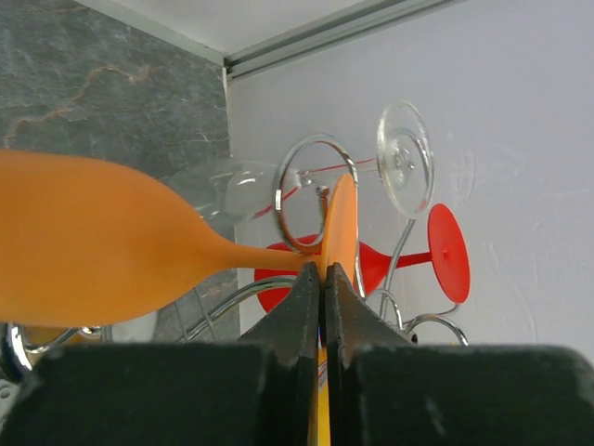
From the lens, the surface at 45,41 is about 404 mm away.
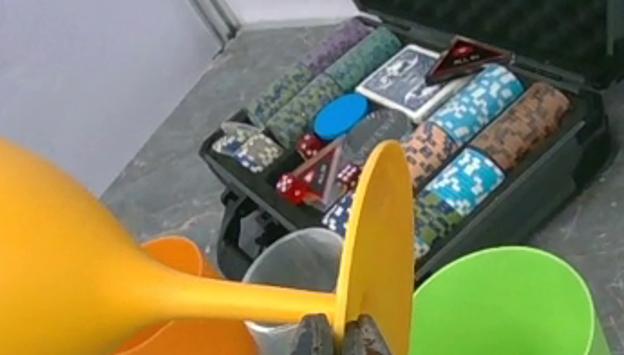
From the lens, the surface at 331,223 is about 550 mm away.
